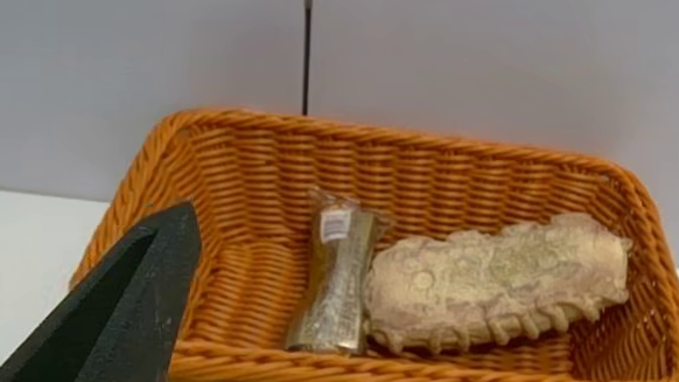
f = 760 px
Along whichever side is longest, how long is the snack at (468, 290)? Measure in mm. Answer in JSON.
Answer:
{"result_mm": 142}
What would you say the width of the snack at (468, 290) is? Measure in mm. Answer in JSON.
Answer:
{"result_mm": 62}
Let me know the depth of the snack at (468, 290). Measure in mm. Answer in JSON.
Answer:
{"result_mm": 417}
